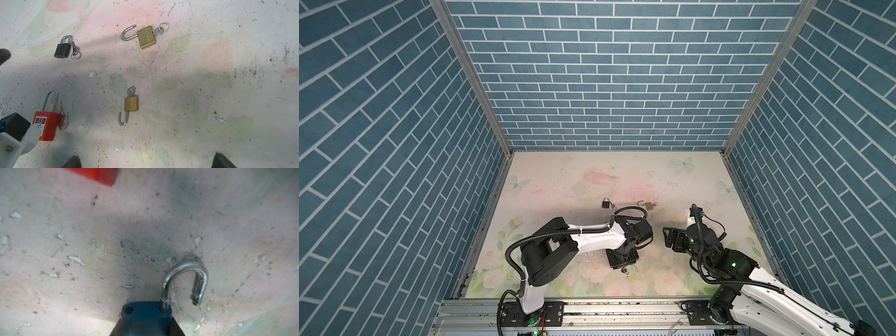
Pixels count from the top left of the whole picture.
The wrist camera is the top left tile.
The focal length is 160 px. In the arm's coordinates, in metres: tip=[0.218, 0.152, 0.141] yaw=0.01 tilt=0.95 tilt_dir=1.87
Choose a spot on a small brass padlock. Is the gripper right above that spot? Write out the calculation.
Small brass padlock: at (131, 104)
Where the gripper would land: (181, 155)
Gap right in the image ≈ -0.066 m
Gap up in the image ≈ 0.068 m
Image right, in the arm's axes = (cos(yaw), sin(yaw)) = (cos(0.01), sin(0.01)) = (1.000, 0.010)
Image up, in the arm's axes = (-sin(yaw), cos(yaw)) = (-0.010, 1.000)
Move = gap right · image right + gap up · image up = -0.066 · (1.000, 0.010) + 0.068 · (-0.010, 1.000) = (-0.067, 0.067) m
Target = tip + move = (0.218, 0.152) + (-0.067, 0.067) = (0.151, 0.219) m
Distance to move = √((-0.067)² + 0.067²) = 0.095 m
Lined up (within 0.02 m)? 0.095 ≥ 0.02, so no
